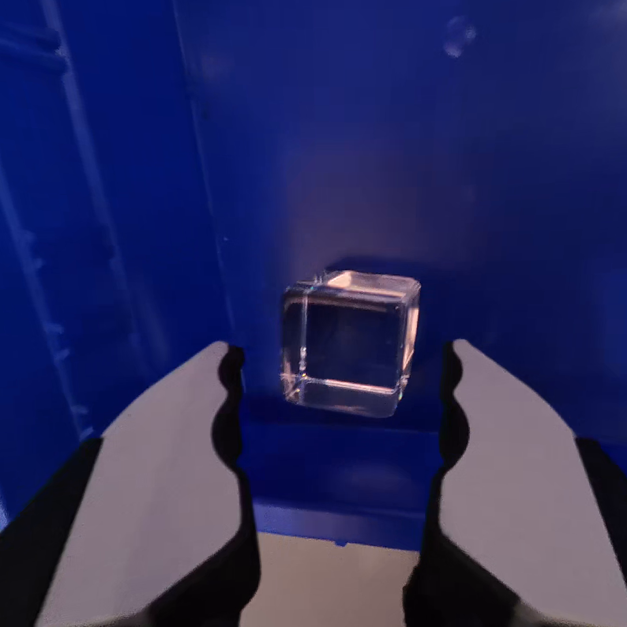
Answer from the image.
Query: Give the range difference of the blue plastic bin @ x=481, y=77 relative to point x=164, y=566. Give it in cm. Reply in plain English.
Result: My estimate is 8.4 centimeters.
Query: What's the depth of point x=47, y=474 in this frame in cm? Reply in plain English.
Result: Depth: 12.3 centimeters.
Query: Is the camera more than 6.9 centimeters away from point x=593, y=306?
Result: Yes
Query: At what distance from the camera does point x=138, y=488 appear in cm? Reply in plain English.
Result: It's about 7.8 centimeters away.
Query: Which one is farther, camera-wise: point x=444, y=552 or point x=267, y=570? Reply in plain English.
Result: My answer is point x=267, y=570.
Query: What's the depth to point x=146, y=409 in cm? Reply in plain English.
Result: Roughly 9.8 centimeters from the viewpoint.
